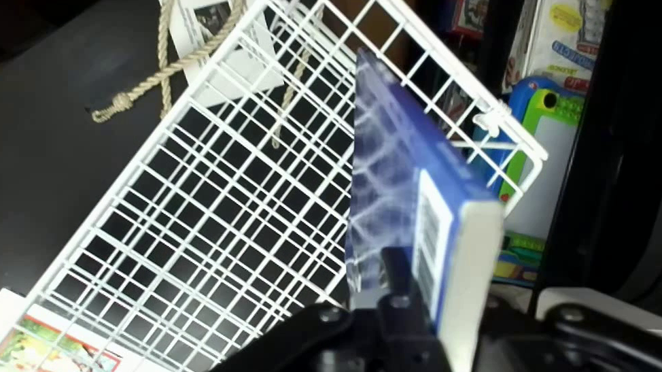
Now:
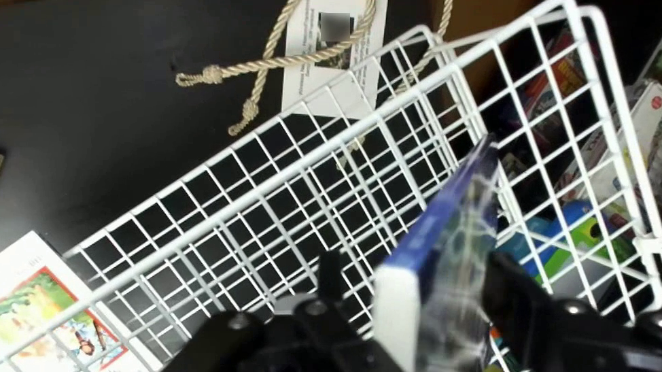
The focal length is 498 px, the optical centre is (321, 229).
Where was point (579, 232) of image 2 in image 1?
[533, 108]
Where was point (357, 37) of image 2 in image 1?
[237, 16]
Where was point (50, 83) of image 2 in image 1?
out of view
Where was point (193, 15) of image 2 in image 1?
[85, 57]
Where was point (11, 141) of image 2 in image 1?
out of view
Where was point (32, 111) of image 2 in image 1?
out of view
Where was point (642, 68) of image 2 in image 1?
out of view
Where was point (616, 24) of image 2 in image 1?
out of view
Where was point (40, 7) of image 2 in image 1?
out of view
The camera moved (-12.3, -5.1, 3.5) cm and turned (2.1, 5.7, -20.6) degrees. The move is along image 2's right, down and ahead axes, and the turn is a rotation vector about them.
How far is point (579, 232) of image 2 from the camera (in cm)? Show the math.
Match in image 1: (533, 108)
Lens distortion: small
Without the rotation = (533, 108) rotated by (-2.1, -5.7, 20.6) degrees = (501, 201)
Shift in x = 501 - 579 = -78 px
Pixels from centre = 501 - 321 = 180 px
Depth = (focal length * move right - pixels from centre * move ahead) / shift = (498 * (-12.3) - 180 * 3.5) / (-78) = (-6125.4 - 630) / (-78) = -6755.4 / (-78) = 86.6 cm
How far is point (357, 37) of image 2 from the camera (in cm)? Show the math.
Match in image 1: (237, 16)
Lens distortion: small
Without the rotation = (237, 16) rotated by (-2.1, -5.7, 20.6) degrees = (266, 10)
Shift in x = 266 - 357 = -91 px
Pixels from centre = 266 - 321 = -55 px
Depth = (focal length * move right - pixels from centre * move ahead) / shift = (498 * (-12.3) - (-55) * 3.5) / (-91) = (-6125.4 - (-192.5)) / (-91) = -5932.9 / (-91) = 65.2 cm
